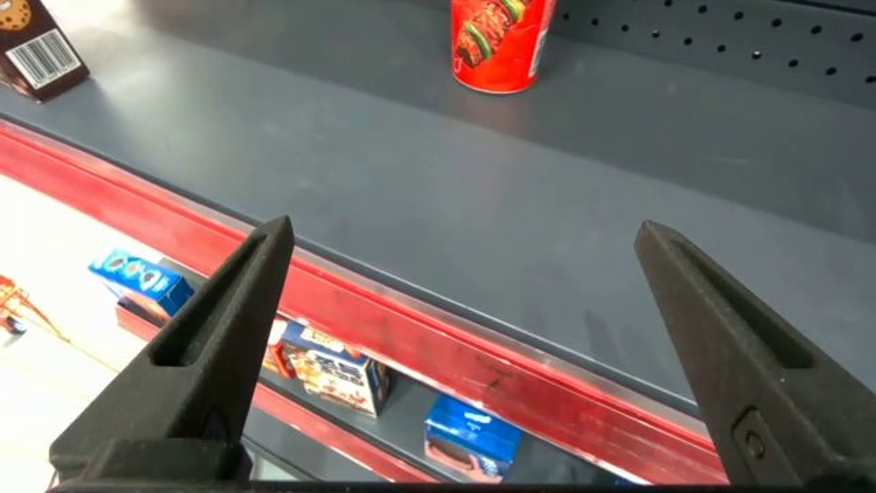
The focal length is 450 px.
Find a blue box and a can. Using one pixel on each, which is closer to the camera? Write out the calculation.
Blue box: at (472, 440), depth ≈ 43.6 cm
Can: at (497, 26), depth ≈ 29.4 cm
Depths: 29.4 < 43.6
Answer: can
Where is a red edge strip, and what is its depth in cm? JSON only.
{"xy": [609, 432], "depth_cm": 19.9}
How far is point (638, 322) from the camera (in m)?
0.212
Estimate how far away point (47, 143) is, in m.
0.277
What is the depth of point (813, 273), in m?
0.231
